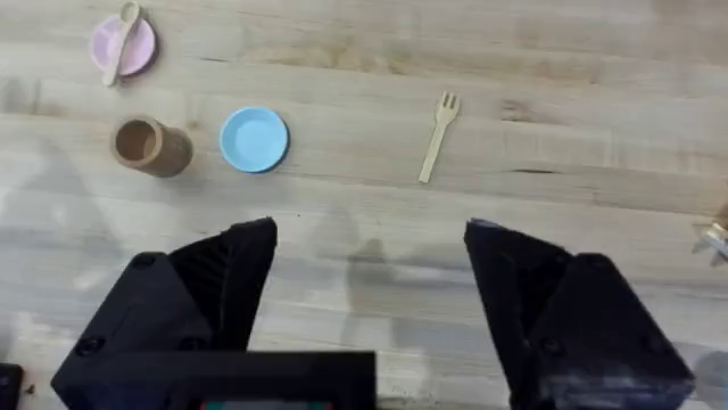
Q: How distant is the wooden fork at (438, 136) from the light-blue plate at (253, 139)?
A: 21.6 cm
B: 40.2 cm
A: A
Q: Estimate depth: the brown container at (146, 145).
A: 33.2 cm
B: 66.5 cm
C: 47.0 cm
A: C
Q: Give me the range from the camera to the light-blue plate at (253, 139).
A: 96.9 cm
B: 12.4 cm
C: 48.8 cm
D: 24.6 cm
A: C
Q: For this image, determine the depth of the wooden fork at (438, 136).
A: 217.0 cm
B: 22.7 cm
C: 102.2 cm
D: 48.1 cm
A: D
